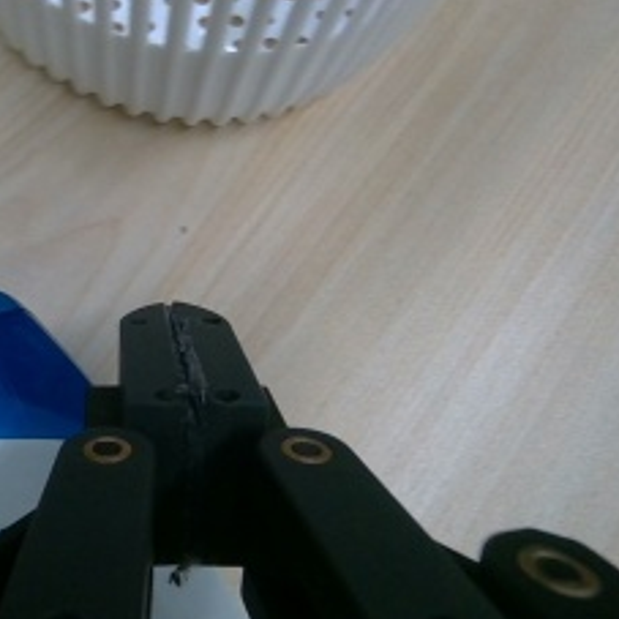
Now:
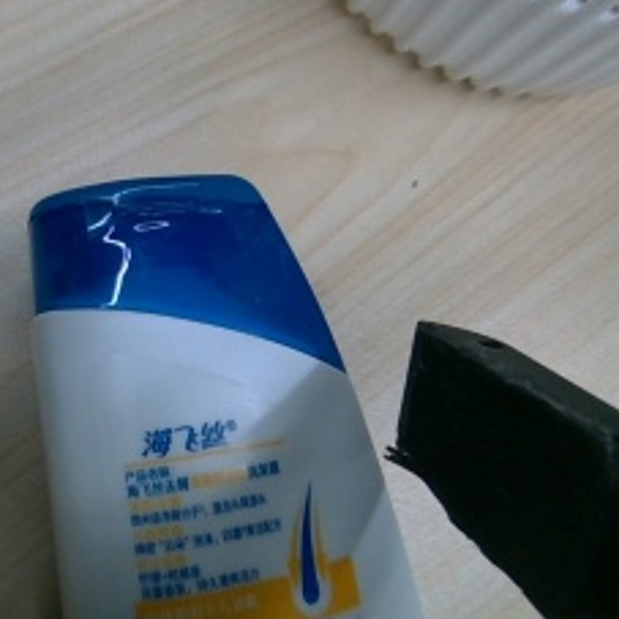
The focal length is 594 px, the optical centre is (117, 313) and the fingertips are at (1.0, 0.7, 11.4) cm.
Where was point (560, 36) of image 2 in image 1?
[242, 72]
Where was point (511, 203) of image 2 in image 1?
[280, 218]
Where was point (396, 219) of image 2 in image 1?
[174, 267]
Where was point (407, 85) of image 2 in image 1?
[156, 141]
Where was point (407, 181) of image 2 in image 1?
[176, 229]
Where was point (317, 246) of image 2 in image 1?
[104, 317]
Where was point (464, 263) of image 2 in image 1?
[250, 287]
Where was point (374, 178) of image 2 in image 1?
[144, 236]
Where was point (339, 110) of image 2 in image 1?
[96, 183]
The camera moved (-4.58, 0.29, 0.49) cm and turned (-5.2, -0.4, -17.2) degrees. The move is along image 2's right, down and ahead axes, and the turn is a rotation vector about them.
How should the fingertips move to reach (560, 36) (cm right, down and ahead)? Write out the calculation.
In image 1: (242, 72)
Lens distortion: small
Without the rotation = (242, 72) rotated by (5.2, 0.4, 17.2) degrees = (328, 58)
Disparity in x = 328 - 560 = -232 px
Pixels from centre = 328 - 117 = 211 px
Depth = (focal length · move right - pixels from centre · move ahead) / disparity = (594 · (-4.58) - 211 · 0.49) / (-232) = (-2720.52 - 103.39) / (-232) = -2823.91 / (-232) = 12.2 cm
Right of the camera ≈ 9.2 cm
Down from the camera ≈ -5.8 cm
Offset = (right, down, depth) - fingertips = (9.2, -5.8, 12.2) - (1.0, 0.7, 11.4) = (8.2, -6.5, 0.8) cm
Would closing now pinch that exact spot? no
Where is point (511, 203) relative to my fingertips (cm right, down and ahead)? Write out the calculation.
In image 1: (280, 218)
Lens distortion: small
Without the rotation = (280, 218) rotated by (5.2, 0.4, 17.2) degrees = (316, 217)
Disparity in x = 316 - 511 = -195 px
Pixels from centre = 316 - 117 = 199 px
Depth = (focal length · move right - pixels from centre · move ahead) / disparity = (594 · (-4.58) - 199 · 0.49) / (-195) = (-2720.52 - 97.51) / (-195) = -2818.03 / (-195) = 14.5 cm
Right of the camera = (x - centre x) · depth / focal length = (511 - 117) · 14.5 / 594 = 9.6 cm
Down from the camera = (y - centre y) · depth / focal length = (203 - 313) · 14.5 / 594 = -2.7 cm
Offset = (right, down, depth) - fingertips = (9.6, -2.7, 14.5) - (1.0, 0.7, 11.4) = (8.6, -3.4, 3.1) cm
Would closing now pinch that exact spot? no
